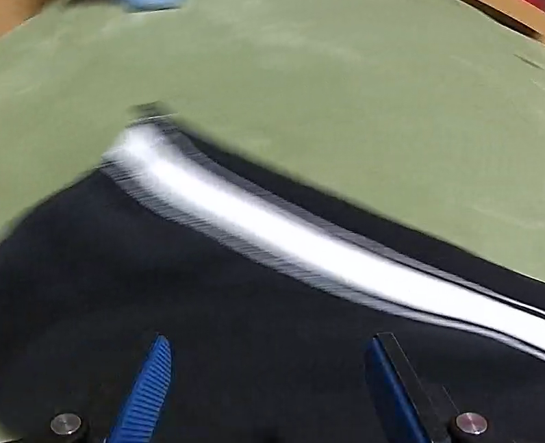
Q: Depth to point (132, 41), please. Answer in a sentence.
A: I'd estimate 434 millimeters.
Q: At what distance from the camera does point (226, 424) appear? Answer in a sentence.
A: The camera is 183 millimeters from point (226, 424).
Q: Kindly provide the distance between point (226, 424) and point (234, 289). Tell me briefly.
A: 78 millimeters or so.
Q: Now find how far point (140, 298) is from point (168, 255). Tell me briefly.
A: Around 32 millimeters.
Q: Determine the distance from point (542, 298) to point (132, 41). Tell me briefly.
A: Straight line: 483 millimeters.
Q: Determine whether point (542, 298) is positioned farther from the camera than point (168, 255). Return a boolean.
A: true
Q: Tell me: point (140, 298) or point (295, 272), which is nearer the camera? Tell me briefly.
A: Going with point (140, 298).
